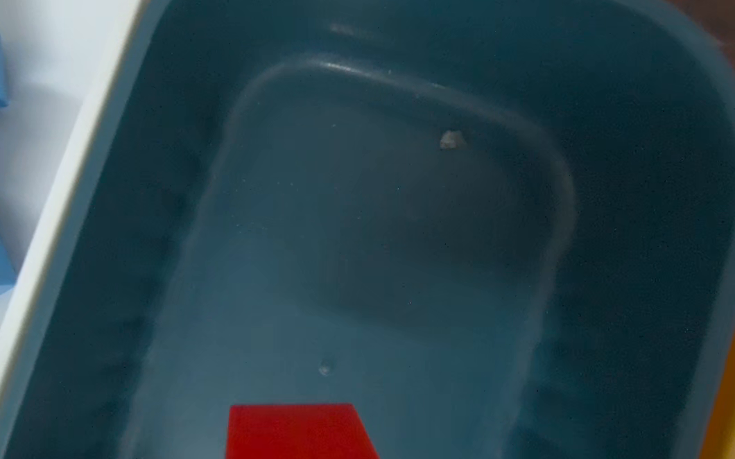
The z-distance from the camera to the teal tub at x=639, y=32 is 5.4 inches.
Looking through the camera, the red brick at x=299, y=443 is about 3.7 inches away.
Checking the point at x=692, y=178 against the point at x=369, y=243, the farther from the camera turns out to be the point at x=369, y=243.
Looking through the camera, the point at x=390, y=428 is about 7.1 inches away.
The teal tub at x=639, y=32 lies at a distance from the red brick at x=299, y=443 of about 5.0 inches.
